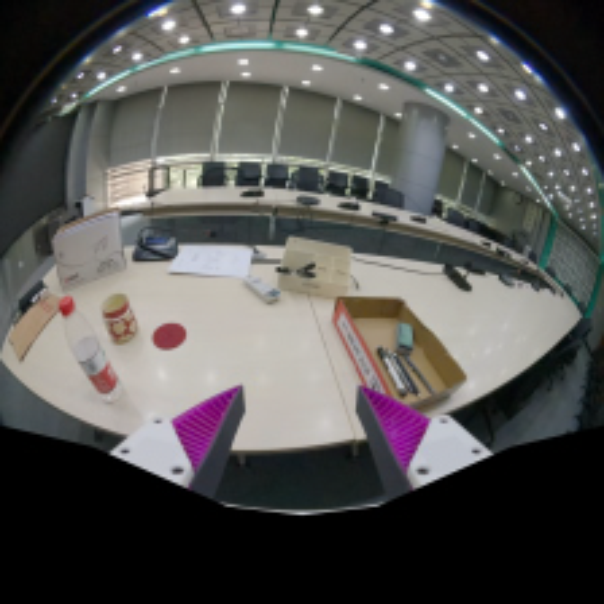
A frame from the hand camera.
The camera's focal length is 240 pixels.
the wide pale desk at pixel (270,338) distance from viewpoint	555 millimetres
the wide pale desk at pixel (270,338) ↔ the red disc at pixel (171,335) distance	247 millimetres
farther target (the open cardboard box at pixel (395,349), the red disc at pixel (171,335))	the open cardboard box
